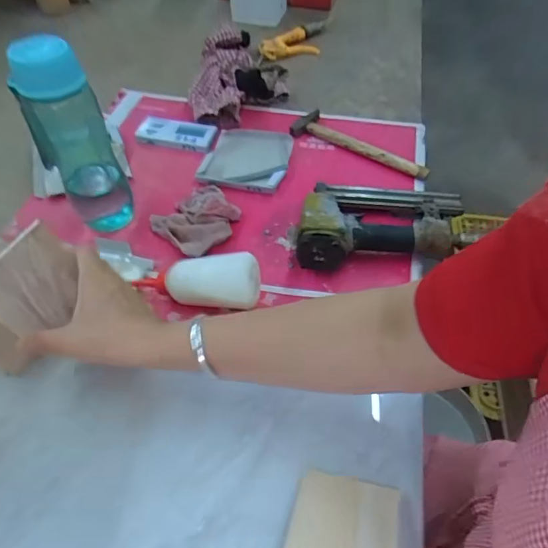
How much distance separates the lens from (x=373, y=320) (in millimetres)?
346

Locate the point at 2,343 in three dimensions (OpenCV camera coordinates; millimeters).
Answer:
(-262, 69, 471)

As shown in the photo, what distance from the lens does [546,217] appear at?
0.745ft

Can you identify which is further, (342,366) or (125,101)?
(125,101)

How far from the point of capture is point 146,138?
79.5cm

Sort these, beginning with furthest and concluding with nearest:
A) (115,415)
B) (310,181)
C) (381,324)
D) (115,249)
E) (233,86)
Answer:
1. (233,86)
2. (310,181)
3. (115,249)
4. (115,415)
5. (381,324)

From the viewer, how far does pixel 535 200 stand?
23.0 centimetres

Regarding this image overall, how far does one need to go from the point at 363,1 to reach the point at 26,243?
922 millimetres

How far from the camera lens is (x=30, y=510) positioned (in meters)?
0.407

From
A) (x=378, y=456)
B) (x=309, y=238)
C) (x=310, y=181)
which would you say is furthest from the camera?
(x=310, y=181)

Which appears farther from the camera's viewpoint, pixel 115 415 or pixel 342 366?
pixel 115 415

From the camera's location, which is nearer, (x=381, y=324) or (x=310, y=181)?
(x=381, y=324)

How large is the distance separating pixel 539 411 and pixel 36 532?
0.404 metres

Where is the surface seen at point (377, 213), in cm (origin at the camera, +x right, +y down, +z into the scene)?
(14.5, -8.4, 63.6)

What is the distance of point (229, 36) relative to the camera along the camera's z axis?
916mm

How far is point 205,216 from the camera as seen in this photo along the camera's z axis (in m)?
0.631

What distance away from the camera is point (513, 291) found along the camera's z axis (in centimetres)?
24.7

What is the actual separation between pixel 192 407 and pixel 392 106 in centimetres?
67.1

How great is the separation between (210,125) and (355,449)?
58.5 centimetres

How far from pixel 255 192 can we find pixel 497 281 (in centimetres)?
50.0

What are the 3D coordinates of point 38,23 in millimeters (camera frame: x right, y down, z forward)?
(-530, -566, 1117)

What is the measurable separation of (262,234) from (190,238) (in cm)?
9.7

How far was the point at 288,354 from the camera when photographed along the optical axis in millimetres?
369
